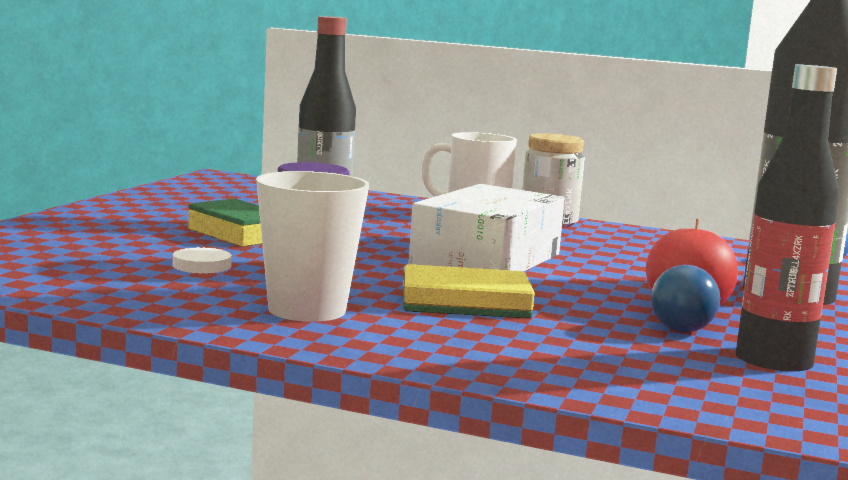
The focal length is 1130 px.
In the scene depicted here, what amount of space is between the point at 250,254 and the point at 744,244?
583mm

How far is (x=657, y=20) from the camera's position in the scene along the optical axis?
520.4cm

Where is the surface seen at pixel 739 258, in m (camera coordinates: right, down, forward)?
(0.348, 0.020, 1.243)

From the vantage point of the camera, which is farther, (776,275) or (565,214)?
(565,214)

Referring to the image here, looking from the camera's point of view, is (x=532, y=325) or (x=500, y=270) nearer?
(x=532, y=325)

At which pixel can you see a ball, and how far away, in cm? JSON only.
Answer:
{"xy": [685, 298], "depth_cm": 92.2}

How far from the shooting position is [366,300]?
982 millimetres

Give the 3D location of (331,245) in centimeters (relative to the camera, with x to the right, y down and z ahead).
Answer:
(-7.3, 0.4, 89.4)

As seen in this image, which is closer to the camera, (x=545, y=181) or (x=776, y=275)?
(x=776, y=275)

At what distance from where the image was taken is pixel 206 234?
117.7 cm

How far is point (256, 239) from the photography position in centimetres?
114.9

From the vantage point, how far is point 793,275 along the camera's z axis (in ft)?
2.795

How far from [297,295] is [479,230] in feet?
0.761

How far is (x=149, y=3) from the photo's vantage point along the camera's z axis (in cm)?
401.4

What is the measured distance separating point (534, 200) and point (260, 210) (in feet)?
1.143

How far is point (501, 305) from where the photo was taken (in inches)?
37.69

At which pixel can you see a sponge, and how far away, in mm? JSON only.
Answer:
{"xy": [227, 221], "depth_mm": 1151}

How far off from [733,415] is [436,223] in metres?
0.401

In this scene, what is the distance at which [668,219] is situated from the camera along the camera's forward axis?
1568mm
